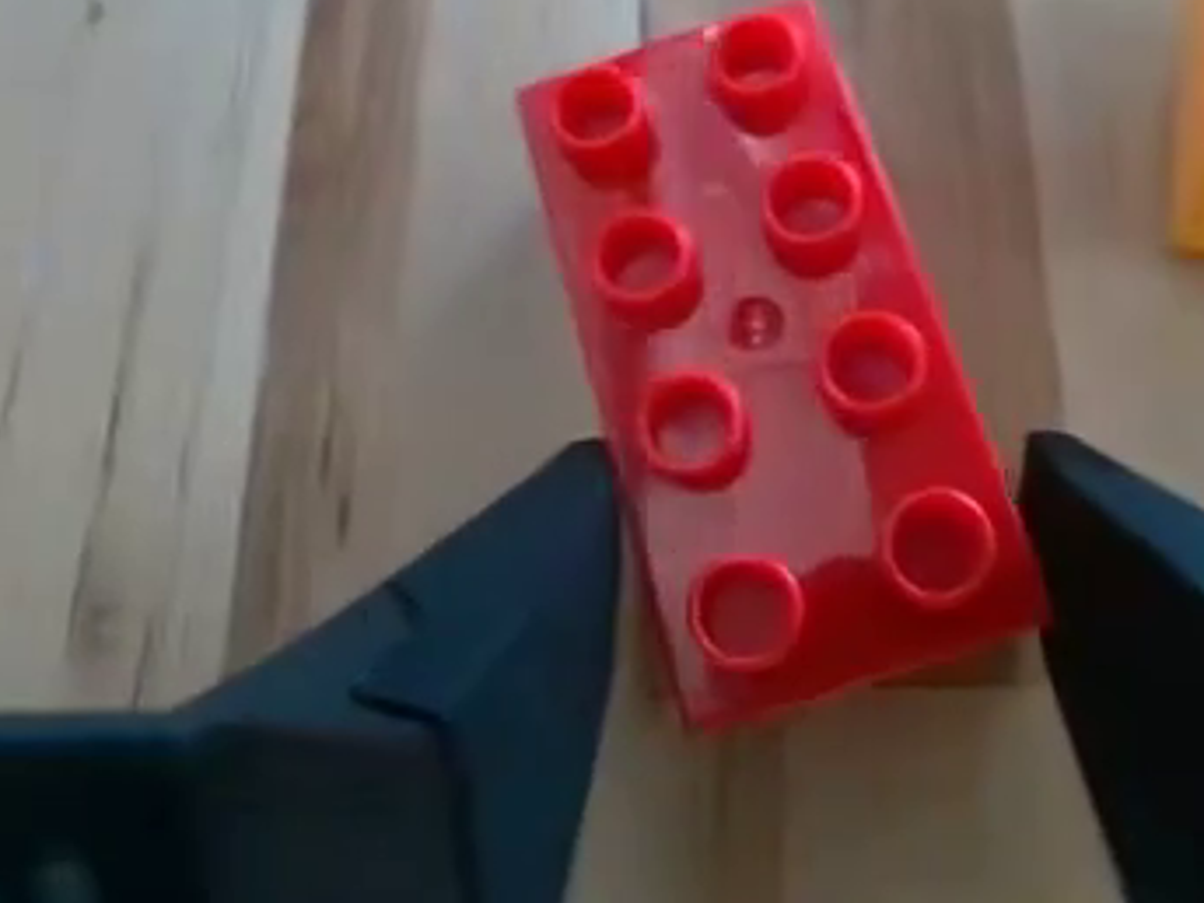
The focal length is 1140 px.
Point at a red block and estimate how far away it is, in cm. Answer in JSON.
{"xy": [824, 526], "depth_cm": 9.3}
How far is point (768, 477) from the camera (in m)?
0.10
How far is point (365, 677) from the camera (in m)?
0.06
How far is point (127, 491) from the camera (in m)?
0.13
